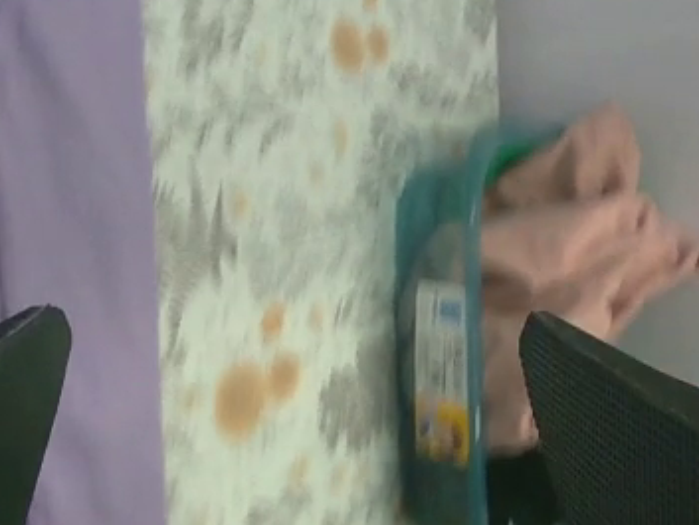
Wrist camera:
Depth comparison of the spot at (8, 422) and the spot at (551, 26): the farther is the spot at (551, 26).
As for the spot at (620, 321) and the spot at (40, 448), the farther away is the spot at (620, 321).
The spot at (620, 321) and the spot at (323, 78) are 31.2 cm apart.
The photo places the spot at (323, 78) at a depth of 53.9 cm.
